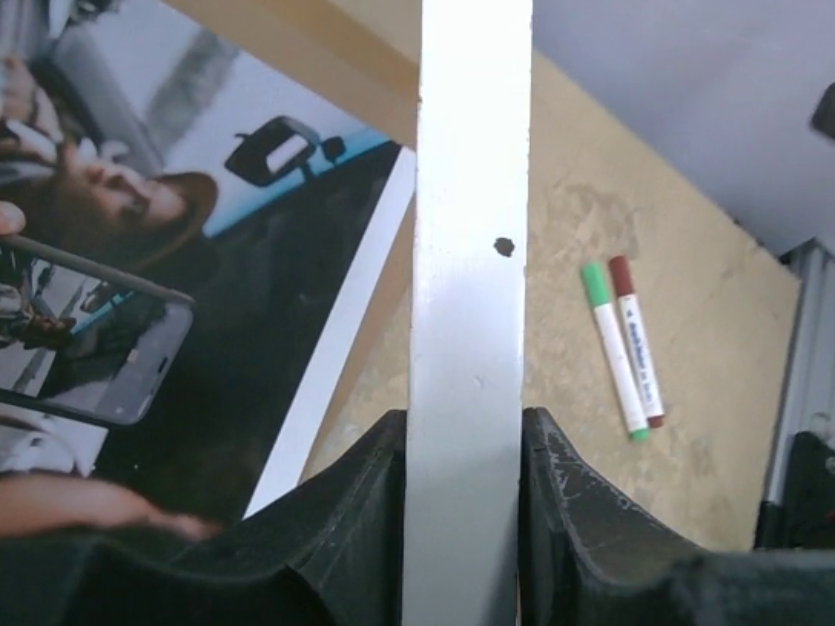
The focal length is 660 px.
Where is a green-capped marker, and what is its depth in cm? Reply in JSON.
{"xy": [591, 273], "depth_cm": 45.5}
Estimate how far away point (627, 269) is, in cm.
46.9
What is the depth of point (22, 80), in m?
0.313
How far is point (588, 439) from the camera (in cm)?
41.4
